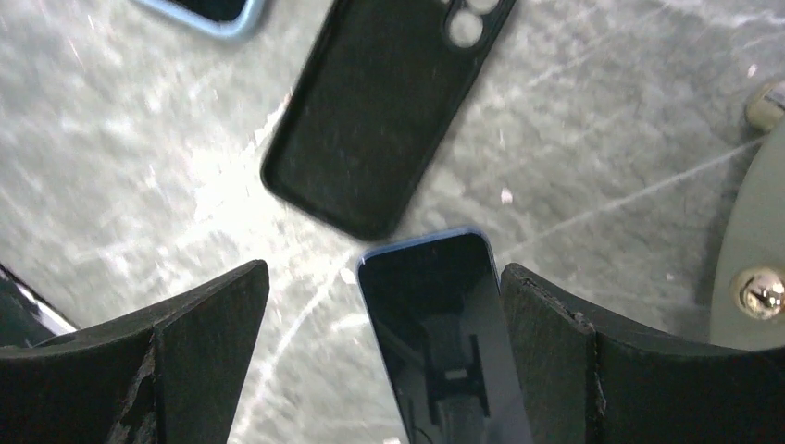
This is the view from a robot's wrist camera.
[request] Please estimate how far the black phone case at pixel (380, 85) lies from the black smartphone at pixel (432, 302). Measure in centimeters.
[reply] 11.6 cm
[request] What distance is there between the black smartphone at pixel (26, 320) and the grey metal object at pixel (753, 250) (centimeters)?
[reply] 38.0 cm
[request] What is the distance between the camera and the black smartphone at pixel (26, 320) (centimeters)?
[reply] 23.6 cm
